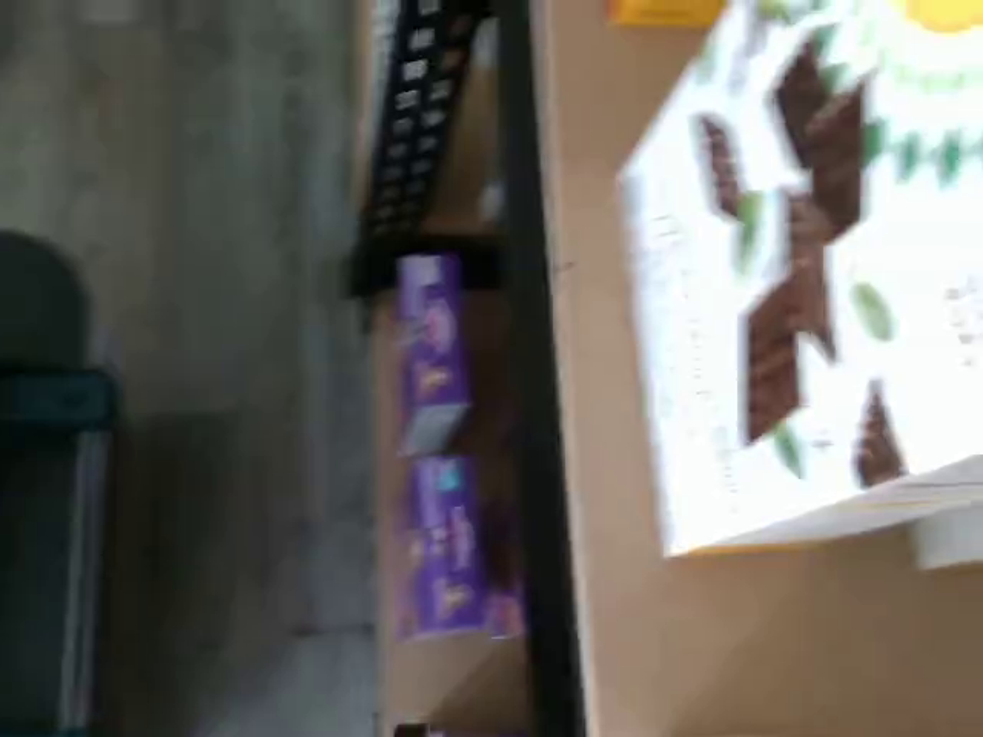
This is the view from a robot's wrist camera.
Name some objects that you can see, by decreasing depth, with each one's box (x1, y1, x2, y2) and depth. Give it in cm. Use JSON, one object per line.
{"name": "purple box", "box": [399, 255, 470, 456], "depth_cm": 78.1}
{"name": "purple box", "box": [402, 456, 525, 639], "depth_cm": 73.6}
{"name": "dark gray chair", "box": [0, 232, 117, 735], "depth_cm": 63.3}
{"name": "white cardboard box", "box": [622, 0, 983, 556], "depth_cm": 22.3}

